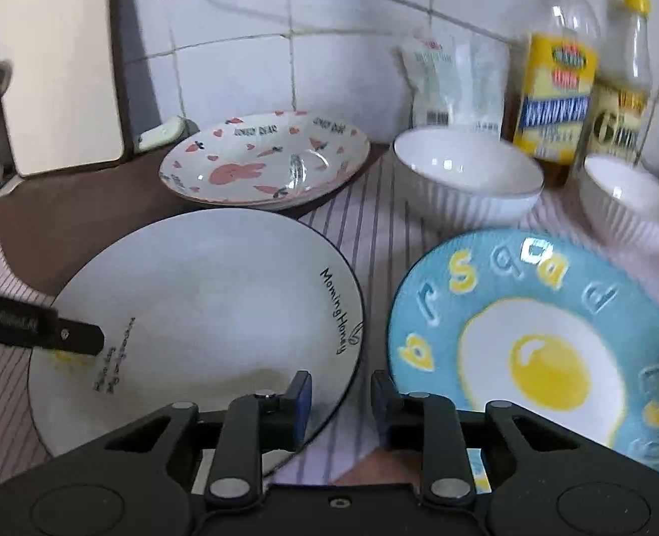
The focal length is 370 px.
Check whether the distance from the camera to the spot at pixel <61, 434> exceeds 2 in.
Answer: Yes
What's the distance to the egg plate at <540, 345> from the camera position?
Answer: 7.9 in
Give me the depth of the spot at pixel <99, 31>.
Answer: 12.7 in
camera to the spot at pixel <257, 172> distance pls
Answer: 14.2 in
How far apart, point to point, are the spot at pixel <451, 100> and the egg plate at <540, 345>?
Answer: 10.4 in
